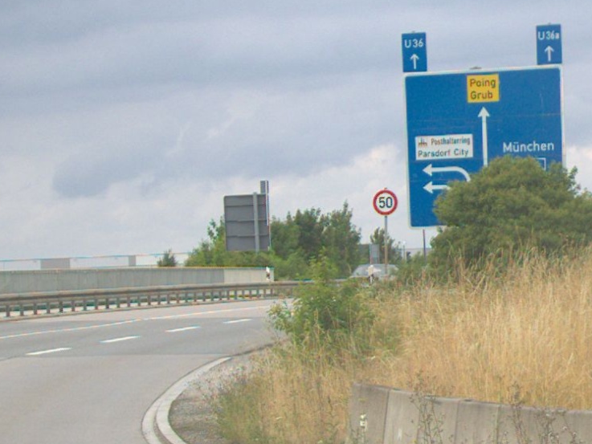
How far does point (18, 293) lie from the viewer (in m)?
75.9

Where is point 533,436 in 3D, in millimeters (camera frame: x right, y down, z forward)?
(1558, 1394, 17991)

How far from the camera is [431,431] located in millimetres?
20663

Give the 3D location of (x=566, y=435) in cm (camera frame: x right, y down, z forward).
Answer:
(169, 132, 1706)

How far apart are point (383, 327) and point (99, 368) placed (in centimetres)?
1284

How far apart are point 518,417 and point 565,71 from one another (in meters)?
43.6

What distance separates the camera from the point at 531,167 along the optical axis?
176 feet

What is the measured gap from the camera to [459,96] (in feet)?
204

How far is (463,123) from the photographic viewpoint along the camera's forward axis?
62162 millimetres

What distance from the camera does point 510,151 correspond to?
61.8 meters

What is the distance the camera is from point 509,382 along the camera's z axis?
21153mm

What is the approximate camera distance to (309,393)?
27.6 meters

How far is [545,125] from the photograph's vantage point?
6148 centimetres

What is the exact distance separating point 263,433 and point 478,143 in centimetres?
3585

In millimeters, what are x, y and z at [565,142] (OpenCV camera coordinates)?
(5989, -1756, 61312)
